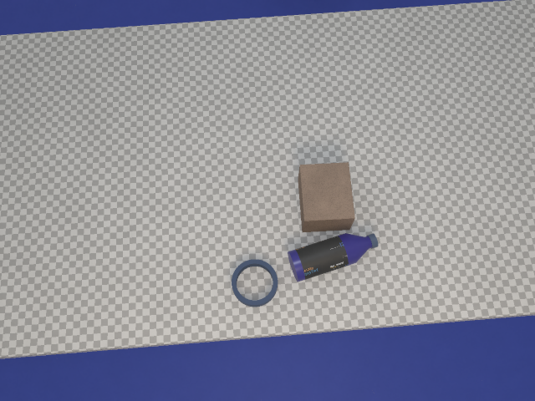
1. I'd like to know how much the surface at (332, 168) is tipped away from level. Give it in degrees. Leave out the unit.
0
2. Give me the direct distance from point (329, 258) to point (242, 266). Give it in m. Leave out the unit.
0.18
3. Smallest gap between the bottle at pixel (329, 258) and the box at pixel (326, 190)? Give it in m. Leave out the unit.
0.02
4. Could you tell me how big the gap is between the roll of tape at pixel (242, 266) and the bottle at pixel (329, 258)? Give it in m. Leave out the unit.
0.04
